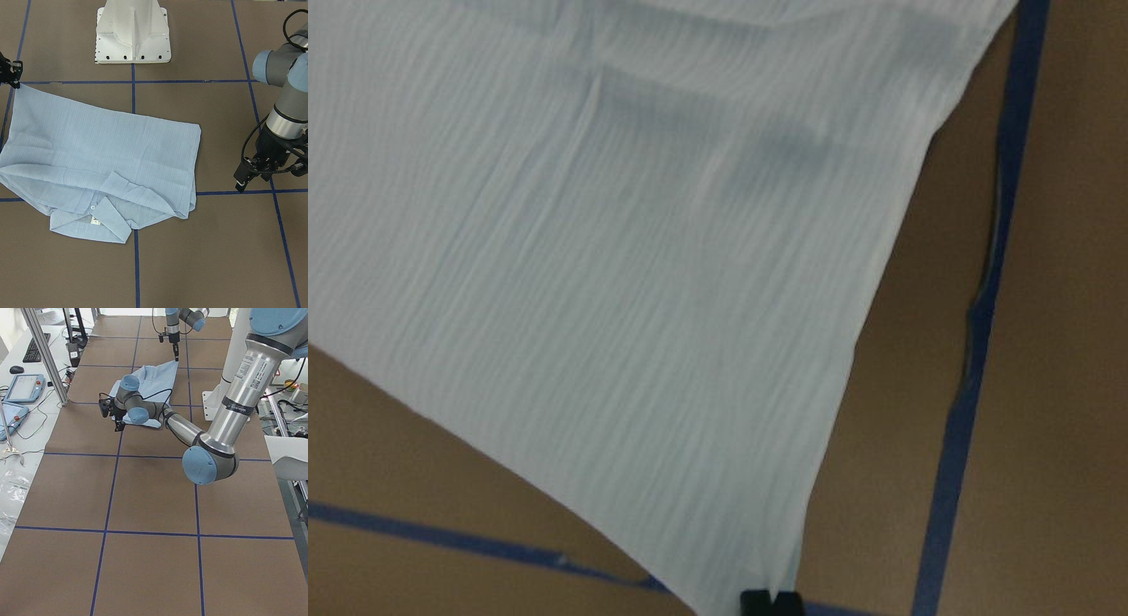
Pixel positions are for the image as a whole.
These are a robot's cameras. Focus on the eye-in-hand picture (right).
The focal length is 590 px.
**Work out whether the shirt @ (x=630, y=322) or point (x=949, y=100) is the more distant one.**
Probably the shirt @ (x=630, y=322).

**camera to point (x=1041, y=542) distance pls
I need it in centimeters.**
Somewhere near 23.0 centimeters.

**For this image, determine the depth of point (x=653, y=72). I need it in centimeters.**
Estimated at 22.5 centimeters.

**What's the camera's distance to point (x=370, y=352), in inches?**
10.4 inches or so.

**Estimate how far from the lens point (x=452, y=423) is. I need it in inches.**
10.3 inches.

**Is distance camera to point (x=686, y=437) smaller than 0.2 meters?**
no

